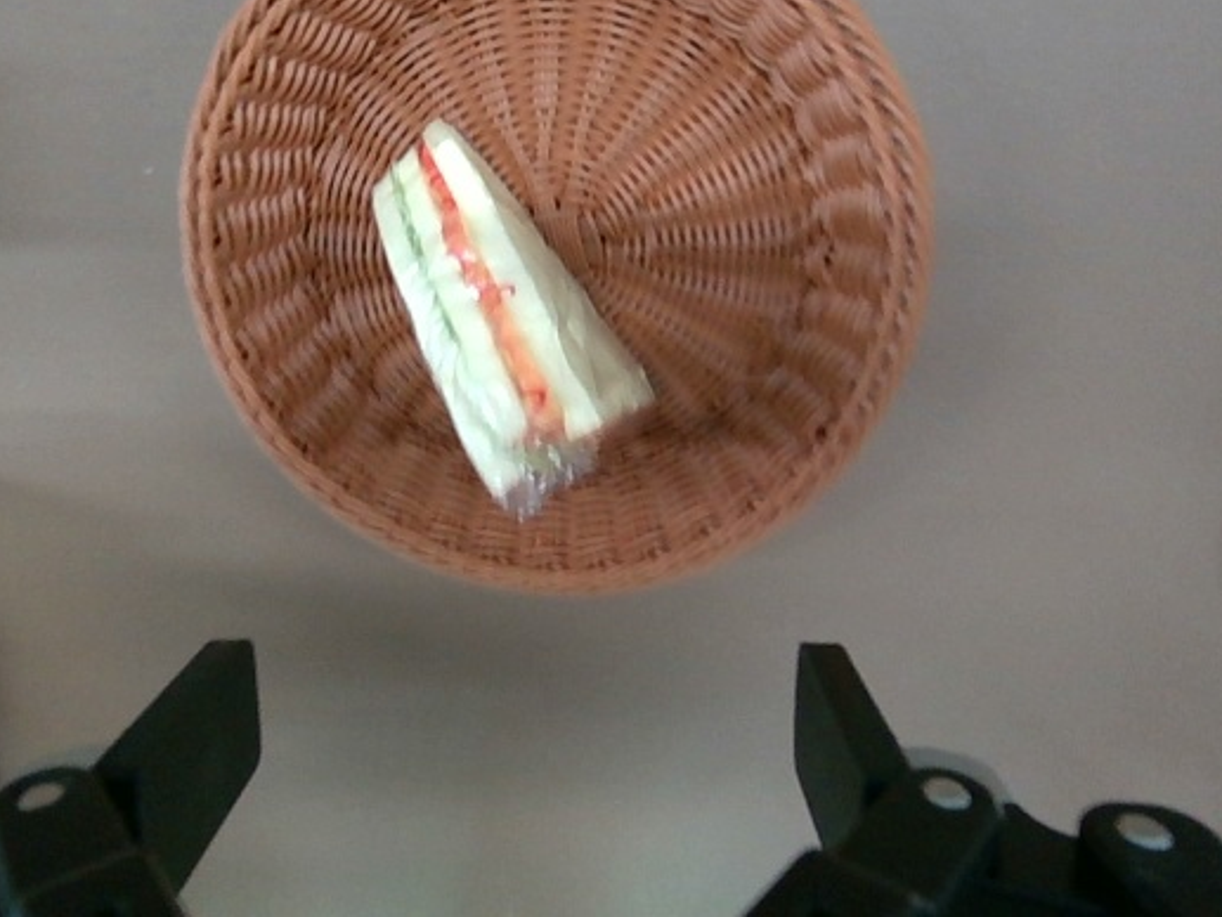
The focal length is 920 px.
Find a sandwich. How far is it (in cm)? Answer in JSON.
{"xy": [504, 317], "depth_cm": 32.2}
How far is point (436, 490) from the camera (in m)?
0.417
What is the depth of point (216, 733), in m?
0.133
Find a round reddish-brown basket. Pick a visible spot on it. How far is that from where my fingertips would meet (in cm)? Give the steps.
Where the fingertips would meet: pixel (534, 655), depth ≈ 16.3 cm
Round reddish-brown basket: pixel (788, 140), depth ≈ 37.8 cm
Forward = object depth - fingertip depth = 37.8 - 16.3 = 21.5 cm
Right of the fingertips ≈ 8.9 cm
Down from the fingertips ≈ -14.4 cm
Total distance = √(forward² + right² + down²) = √(21.5² + 8.9² + (-14.4)²) = 27.4 cm
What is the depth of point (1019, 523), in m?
0.444
